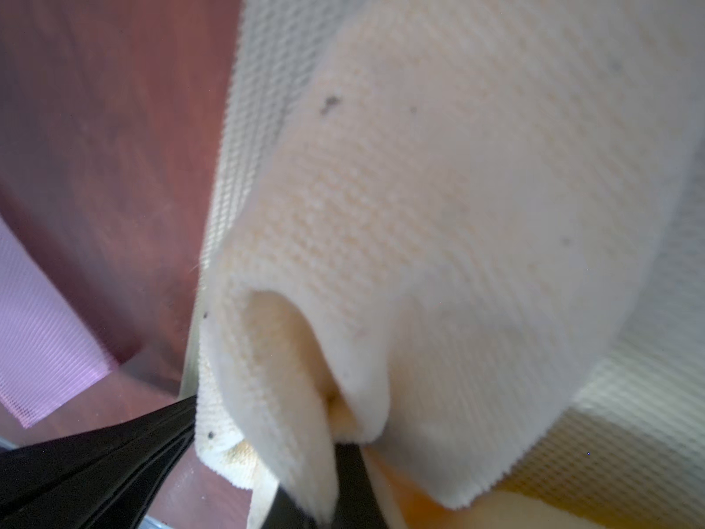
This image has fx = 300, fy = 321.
Q: Compare the depth of point (173, 506) and point (49, 258); which is closer to the camera?
[a] point (173, 506) [b] point (49, 258)
A: [b] point (49, 258)
Q: What depth does the camera see point (21, 488) at?
[a] 17.5 cm [b] 9.4 cm
A: [b] 9.4 cm
Q: Checking: how far is point (212, 496) from my camera right now?
[a] 5.4 cm [b] 2.7 cm [c] 20.6 cm [d] 10.5 cm
A: [c] 20.6 cm
Q: Tell me which of point (61, 397) and point (627, 465) sits nearer to the lens.
[a] point (61, 397) [b] point (627, 465)
A: [b] point (627, 465)
